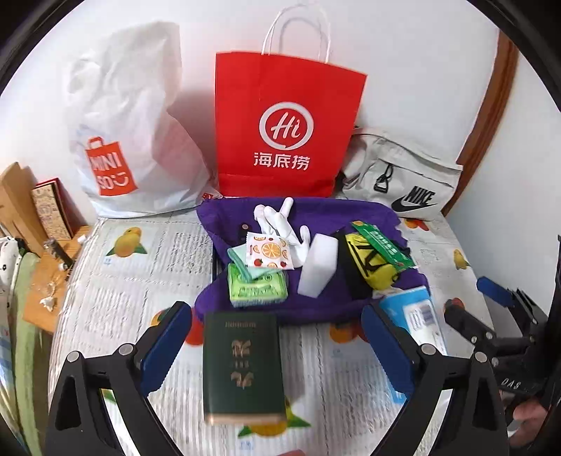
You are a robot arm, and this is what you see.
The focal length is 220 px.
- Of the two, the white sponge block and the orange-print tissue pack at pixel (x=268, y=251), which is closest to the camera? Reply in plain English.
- Weighing the white sponge block against the orange-print tissue pack at pixel (x=268, y=251) for camera distance, the nearer is the white sponge block.
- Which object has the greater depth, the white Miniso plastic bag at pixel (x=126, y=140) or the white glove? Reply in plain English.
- For the white Miniso plastic bag at pixel (x=126, y=140) versus the white glove, the deeper object is the white glove.
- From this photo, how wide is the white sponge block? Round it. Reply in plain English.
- The estimated width of the white sponge block is 4 centimeters.
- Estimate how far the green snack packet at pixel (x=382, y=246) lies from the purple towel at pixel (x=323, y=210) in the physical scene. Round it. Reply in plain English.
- distance from the purple towel to the green snack packet is roughly 13 centimeters
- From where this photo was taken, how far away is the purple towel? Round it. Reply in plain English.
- Judging by eye, the purple towel is 40 centimeters from the camera.
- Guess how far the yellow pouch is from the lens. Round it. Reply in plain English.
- The image puts the yellow pouch at a depth of 31 centimeters.
